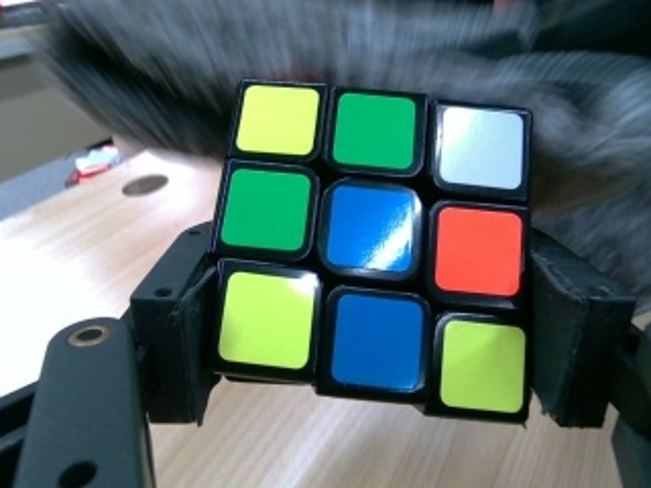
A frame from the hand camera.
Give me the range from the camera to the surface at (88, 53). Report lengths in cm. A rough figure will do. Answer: 11
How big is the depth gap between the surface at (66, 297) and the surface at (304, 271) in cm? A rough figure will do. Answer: 23
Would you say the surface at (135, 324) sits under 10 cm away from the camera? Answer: yes
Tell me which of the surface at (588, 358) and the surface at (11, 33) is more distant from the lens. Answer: surface at (11, 33)
